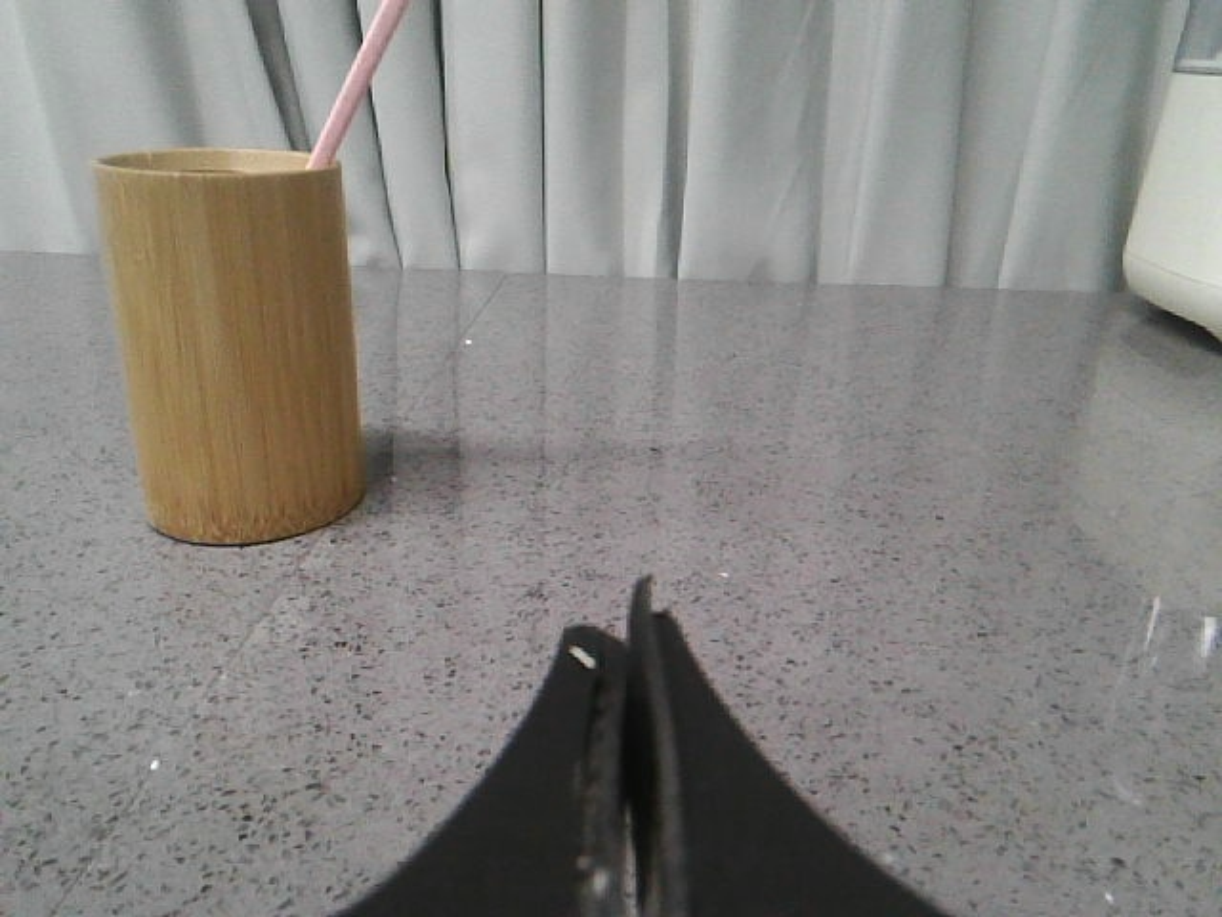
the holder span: 15.0 centimeters
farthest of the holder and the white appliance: the white appliance
